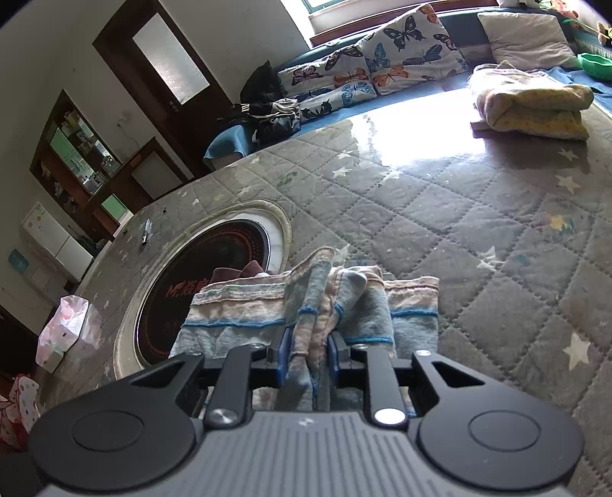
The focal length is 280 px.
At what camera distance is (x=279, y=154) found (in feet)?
1.607

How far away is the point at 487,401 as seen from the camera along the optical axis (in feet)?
0.182

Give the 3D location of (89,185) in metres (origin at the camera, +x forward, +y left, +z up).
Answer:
(3.735, 3.733, 1.361)

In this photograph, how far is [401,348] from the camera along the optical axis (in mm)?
145

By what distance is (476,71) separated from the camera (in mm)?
333

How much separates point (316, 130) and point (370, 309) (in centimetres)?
43.3

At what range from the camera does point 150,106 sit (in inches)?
84.25

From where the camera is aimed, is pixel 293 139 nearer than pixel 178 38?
Yes

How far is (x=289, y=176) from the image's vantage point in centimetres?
40.9

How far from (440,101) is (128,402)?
1.632ft

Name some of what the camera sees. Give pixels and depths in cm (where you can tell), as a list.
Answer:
- round dark inset (207, 276)
- tissue pack (63, 328)
- striped cloth (325, 302): 14.5 cm
- folded yellowish blanket (536, 106)
- pen (146, 232): 58.2 cm

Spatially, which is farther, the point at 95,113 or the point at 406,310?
the point at 95,113

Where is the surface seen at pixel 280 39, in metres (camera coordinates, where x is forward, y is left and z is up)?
(1.517, 0.180, 1.568)

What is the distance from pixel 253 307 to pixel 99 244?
5147mm

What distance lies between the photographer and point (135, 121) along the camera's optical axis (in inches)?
87.06

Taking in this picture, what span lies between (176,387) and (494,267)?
0.666ft

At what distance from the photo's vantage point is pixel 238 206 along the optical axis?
1.402 ft

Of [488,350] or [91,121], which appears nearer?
[488,350]
